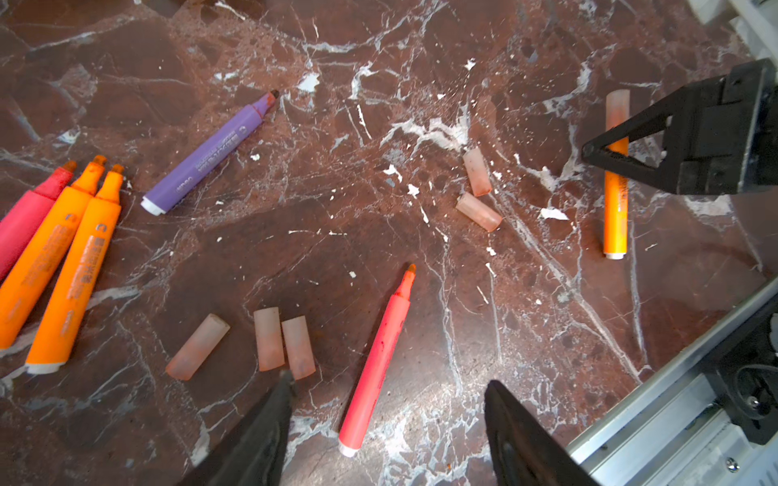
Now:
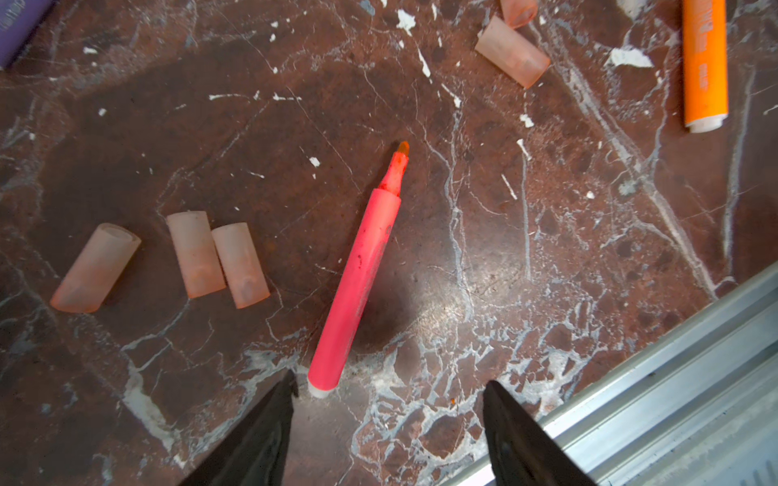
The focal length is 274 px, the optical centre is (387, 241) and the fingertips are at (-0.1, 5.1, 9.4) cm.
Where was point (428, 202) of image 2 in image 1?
[428, 304]
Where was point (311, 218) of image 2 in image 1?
[347, 313]
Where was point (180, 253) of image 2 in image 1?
[259, 337]
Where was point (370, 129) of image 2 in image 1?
[389, 254]
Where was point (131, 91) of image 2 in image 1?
[240, 227]
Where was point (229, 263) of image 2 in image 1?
[292, 346]
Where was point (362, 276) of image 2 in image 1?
[383, 357]
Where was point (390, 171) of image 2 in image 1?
[403, 283]
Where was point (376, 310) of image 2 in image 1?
[390, 385]
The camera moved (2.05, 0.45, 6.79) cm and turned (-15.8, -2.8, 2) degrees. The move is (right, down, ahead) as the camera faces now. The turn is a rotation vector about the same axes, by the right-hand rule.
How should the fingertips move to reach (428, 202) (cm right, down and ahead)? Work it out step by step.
Match in image 1: (428, 304)
Lens distortion: small, but non-square pixels can throw off triangulation
Depth by eye ≈ 14.8 cm
Right of the camera = (x - centre x) × depth / focal length = (428 - 387) × 14.8 / 274 = 2.2 cm
Down from the camera = (y - centre y) × depth / focal length = (202 - 241) × 14.8 / 274 = -2.1 cm
From the fingertips = (right, down, depth) - fingertips = (2.2, -2.1, 14.8) - (-0.1, 5.1, 9.4) = (2.3, -7.2, 5.4) cm
If I closed now, would that point be between the fingertips? no
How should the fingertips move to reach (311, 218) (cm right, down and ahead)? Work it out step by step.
Match in image 1: (347, 313)
Lens distortion: small
Corrected for the turn = (347, 313) rotated by (15.8, 2.8, -2) degrees = (363, 237)
Parallax in x = 363 - 311 = 52 px
Pixels from centre = 363 - 387 = -24 px
Depth = (focal length × move right - pixels from centre × move ahead) / parallax = (274 × 2.05 - (-24) × 6.79) / 52 = (561.7 - (-162.96)) / 52 = 724.66 / 52 = 13.9 cm
Right of the camera = (x - centre x) × depth / focal length = (311 - 387) × 13.9 / 274 = -3.9 cm
Down from the camera = (y - centre y) × depth / focal length = (218 - 241) × 13.9 / 274 = -1.2 cm
From the fingertips = (right, down, depth) - fingertips = (-3.9, -1.2, 13.9) - (-0.1, 5.1, 9.4) = (-3.8, -6.3, 4.5) cm
If I closed now, would that point be between the fingertips? no
